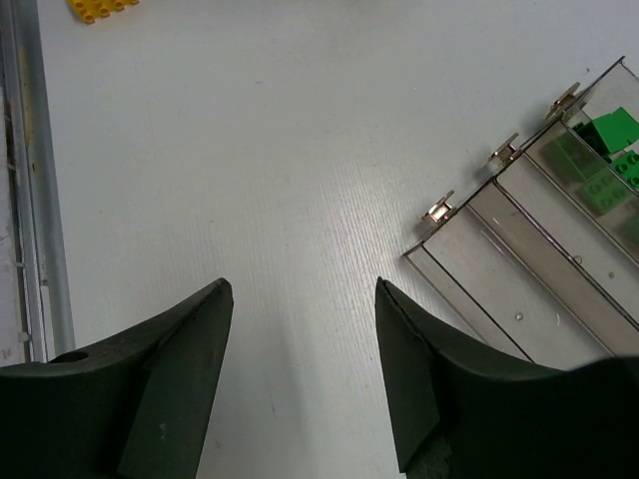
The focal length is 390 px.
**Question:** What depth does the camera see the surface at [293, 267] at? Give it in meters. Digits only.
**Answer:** 0.350

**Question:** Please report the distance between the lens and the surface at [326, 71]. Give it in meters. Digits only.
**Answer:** 0.385

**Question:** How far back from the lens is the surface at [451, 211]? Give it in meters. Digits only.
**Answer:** 0.311

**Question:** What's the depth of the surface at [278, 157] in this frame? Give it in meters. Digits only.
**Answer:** 0.368

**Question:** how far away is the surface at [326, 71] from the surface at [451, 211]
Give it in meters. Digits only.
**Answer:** 0.190

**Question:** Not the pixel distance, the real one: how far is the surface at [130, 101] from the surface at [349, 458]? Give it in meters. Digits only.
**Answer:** 0.383

